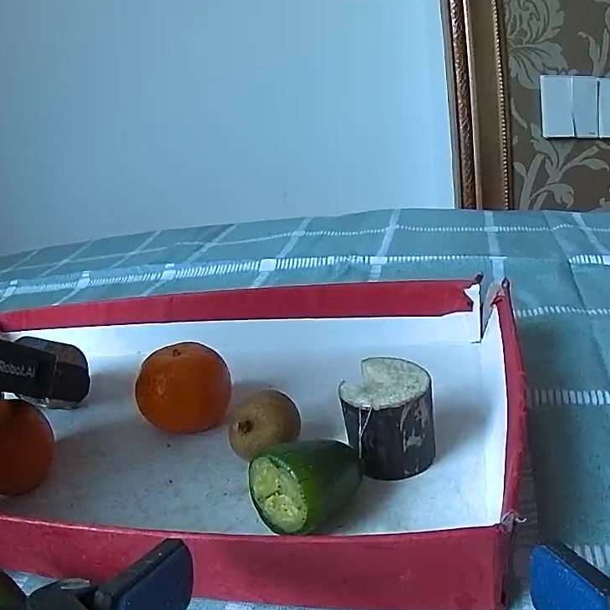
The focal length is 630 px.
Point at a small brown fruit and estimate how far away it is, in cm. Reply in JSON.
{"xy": [264, 420], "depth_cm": 24.1}
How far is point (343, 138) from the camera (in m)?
0.84
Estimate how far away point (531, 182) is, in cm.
81.5
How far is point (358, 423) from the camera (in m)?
0.23
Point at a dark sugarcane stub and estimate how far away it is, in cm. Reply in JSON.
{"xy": [389, 409], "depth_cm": 22.1}
